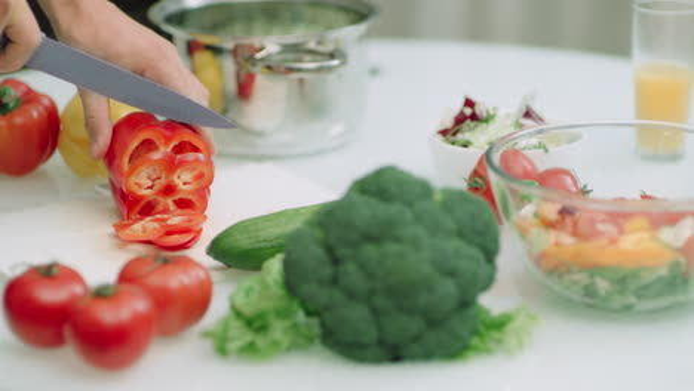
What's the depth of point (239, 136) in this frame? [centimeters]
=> approximately 157.7 centimeters
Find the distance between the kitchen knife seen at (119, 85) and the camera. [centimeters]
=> approximately 139.7 centimeters
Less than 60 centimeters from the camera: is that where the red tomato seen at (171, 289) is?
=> nope
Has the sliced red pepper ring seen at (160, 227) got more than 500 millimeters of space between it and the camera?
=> yep
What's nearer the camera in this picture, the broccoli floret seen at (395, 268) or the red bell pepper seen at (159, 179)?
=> the broccoli floret
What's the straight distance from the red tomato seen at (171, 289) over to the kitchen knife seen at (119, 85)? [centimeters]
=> approximately 30.0 centimeters
